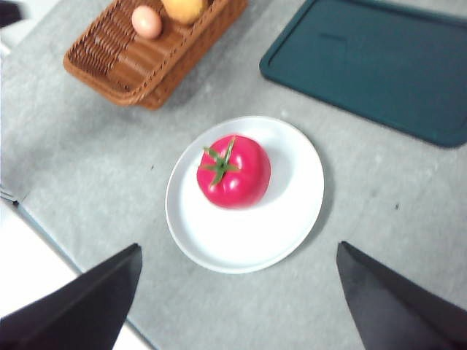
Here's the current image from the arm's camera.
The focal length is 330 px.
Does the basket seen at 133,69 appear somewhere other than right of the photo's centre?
yes
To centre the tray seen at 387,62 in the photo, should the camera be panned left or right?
right
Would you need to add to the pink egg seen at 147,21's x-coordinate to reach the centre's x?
yes
